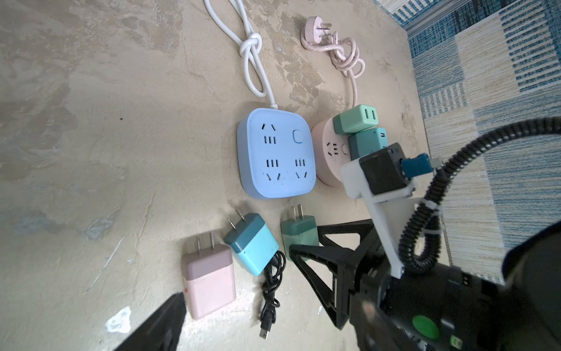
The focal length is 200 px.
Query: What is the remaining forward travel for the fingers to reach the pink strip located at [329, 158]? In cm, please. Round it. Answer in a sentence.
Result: Along where the gripper points, the separation between its tips and the pink strip located at [329, 158] is 19 cm.
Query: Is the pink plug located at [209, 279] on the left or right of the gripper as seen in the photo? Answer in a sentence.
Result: Horizontally, the pink plug located at [209, 279] is offset from the gripper to the left.
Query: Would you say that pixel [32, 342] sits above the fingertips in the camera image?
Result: No.
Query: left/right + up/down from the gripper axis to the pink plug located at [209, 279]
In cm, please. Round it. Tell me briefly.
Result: Move 5 cm left and 7 cm down.
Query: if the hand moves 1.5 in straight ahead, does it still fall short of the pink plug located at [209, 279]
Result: yes
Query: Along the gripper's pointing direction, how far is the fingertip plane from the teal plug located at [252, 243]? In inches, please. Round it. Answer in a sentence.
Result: Looking down the gripper's axis, the fingertips are behind the teal plug located at [252, 243] by 3 in.
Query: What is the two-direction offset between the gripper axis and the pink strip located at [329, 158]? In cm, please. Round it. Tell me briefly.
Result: It's 9 cm right and 2 cm down.
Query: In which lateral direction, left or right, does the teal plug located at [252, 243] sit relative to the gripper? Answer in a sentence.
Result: Relative to the gripper, the teal plug located at [252, 243] is on the left.
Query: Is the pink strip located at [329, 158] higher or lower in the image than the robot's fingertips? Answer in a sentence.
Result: In the image, the pink strip located at [329, 158] appears higher than the robot's fingertips.
